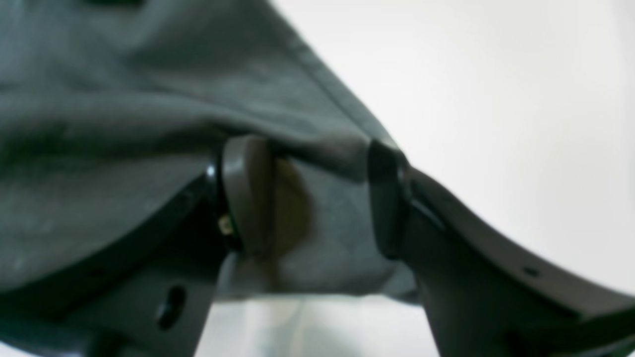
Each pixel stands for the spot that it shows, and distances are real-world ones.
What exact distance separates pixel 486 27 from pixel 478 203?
0.258 ft

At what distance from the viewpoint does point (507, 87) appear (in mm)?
122

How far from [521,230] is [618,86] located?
3.44 inches

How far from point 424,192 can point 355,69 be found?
0.203 feet

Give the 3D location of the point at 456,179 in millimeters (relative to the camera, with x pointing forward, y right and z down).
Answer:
(119, 61, 0)

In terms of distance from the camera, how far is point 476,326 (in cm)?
6.1

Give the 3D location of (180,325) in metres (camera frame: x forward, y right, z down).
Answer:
(0.070, -0.036, 0.038)

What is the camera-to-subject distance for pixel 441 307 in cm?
7.3

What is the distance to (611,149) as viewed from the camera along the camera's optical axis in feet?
0.42

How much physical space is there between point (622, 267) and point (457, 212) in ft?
0.44

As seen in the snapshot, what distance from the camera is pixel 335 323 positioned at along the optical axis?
4.44 inches

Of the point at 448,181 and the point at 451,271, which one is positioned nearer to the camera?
the point at 451,271

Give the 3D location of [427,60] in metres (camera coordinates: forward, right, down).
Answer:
(0.117, 0.047, -0.051)

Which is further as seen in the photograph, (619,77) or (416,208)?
(619,77)

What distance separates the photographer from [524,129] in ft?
0.41

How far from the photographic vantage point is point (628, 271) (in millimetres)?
131

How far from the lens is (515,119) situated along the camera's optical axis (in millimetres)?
123

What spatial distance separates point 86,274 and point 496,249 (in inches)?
3.33

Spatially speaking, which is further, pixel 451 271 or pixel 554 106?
pixel 554 106

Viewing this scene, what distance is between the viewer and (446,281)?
0.07 metres

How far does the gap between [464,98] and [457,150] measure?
0.91 inches
